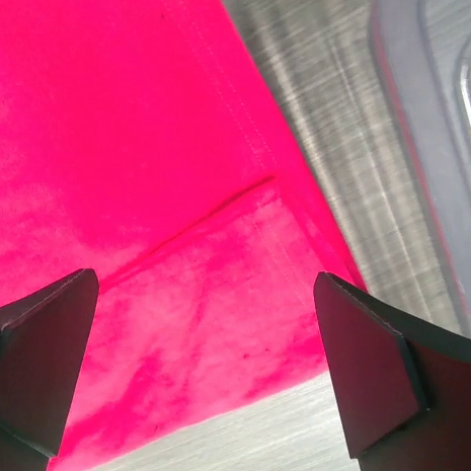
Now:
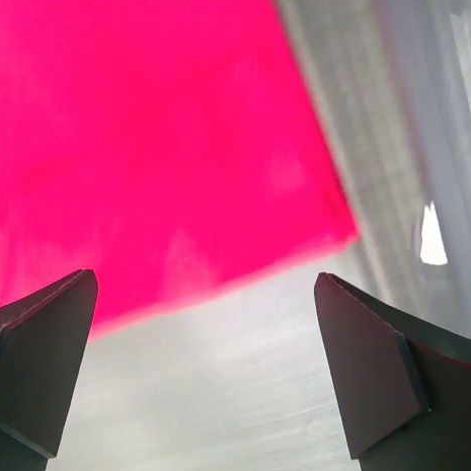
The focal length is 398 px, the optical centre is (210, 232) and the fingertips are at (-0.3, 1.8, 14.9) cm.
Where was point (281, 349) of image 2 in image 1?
[310, 439]
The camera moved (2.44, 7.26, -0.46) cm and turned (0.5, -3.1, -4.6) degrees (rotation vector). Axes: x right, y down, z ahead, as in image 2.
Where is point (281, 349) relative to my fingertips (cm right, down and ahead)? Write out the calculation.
Same point in image 1: (310, 439)
Lens distortion: small
Without the rotation = (310, 439) rotated by (-0.5, 3.1, 4.6) degrees = (316, 455)
Shift in y = 455 - 349 = 106 px
Pixels from centre = 455 - 232 = 223 px
Depth = (focal length * move down - pixels from centre * move ahead) / shift = (398 * 7.26 - 223 * (-0.46)) / 106 = (2889.48 - (-102.58)) / 106 = 2992.06 / 106 = 28.2 cm
Right of the camera = (x - centre x) * depth / focal length = (281 - 210) * 28.2 / 398 = 5.0 cm
Down from the camera = (y - centre y) * depth / focal length = (349 - 232) * 28.2 / 398 = 8.3 cm
From the fingertips = (right, down, depth) - fingertips = (5.0, 8.3, 28.2) - (-0.3, 1.8, 14.9) = (5.3, 6.5, 13.3) cm
Between the fingers? no
